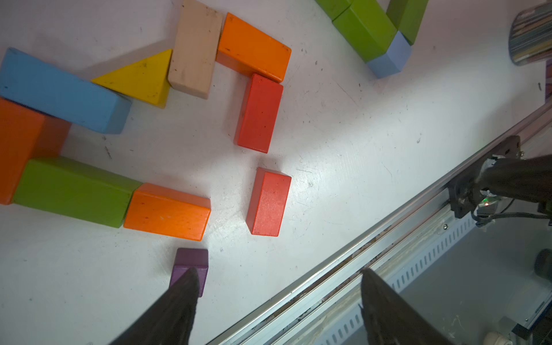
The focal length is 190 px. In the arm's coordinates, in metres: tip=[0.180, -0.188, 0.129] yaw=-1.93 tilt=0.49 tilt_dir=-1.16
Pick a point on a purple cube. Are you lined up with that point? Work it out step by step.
Purple cube: at (190, 258)
Going straight down, the gripper lands at: (236, 204)
Error right in the image ≈ -0.047 m
Error up in the image ≈ -0.038 m
Image right, in the arm's axes = (cos(yaw), sin(yaw)) = (cos(-1.93), sin(-1.93)) = (-0.352, -0.936)
Image up, in the arm's axes = (-sin(yaw), cos(yaw)) = (0.936, -0.352)
Move = error right × image right + error up × image up = -0.047 × (-0.352, -0.936) + (-0.038) × (0.936, -0.352) = (-0.019, 0.057) m
Target = tip + move = (0.180, -0.188) + (-0.019, 0.057) = (0.161, -0.131) m
Distance to move = √((-0.019)² + 0.057²) = 0.060 m
Lined up (within 0.02 m)? 0.060 ≥ 0.02, so no
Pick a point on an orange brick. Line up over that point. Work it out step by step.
Orange brick: at (165, 211)
Going straight down, the gripper lands at: (236, 204)
Error right in the image ≈ -0.062 m
Error up in the image ≈ 0.011 m, after correcting for the viewing angle (in raw pixels, the point is below the landing spot)
Image right, in the arm's axes = (cos(yaw), sin(yaw)) = (cos(-1.93), sin(-1.93)) = (-0.352, -0.936)
Image up, in the arm's axes = (-sin(yaw), cos(yaw)) = (0.936, -0.352)
Move = error right × image right + error up × image up = -0.062 × (-0.352, -0.936) + 0.011 × (0.936, -0.352) = (0.032, 0.054) m
Target = tip + move = (0.180, -0.188) + (0.032, 0.054) = (0.212, -0.134) m
Distance to move = √(0.032² + 0.054²) = 0.063 m
Lined up before the move (within 0.02 m)? 0.063 ≥ 0.02, so no
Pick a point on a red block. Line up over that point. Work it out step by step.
Red block: at (271, 187)
Going straight down, the gripper lands at: (236, 204)
Error right in the image ≈ 0.030 m
Error up in the image ≈ 0.021 m
Image right, in the arm's axes = (cos(yaw), sin(yaw)) = (cos(-1.93), sin(-1.93)) = (-0.352, -0.936)
Image up, in the arm's axes = (-sin(yaw), cos(yaw)) = (0.936, -0.352)
Move = error right × image right + error up × image up = 0.030 × (-0.352, -0.936) + 0.021 × (0.936, -0.352) = (0.009, -0.035) m
Target = tip + move = (0.180, -0.188) + (0.009, -0.035) = (0.189, -0.223) m
Distance to move = √(0.009² + (-0.035)²) = 0.036 m
Lined up before the move (within 0.02 m)? 0.036 ≥ 0.02, so no
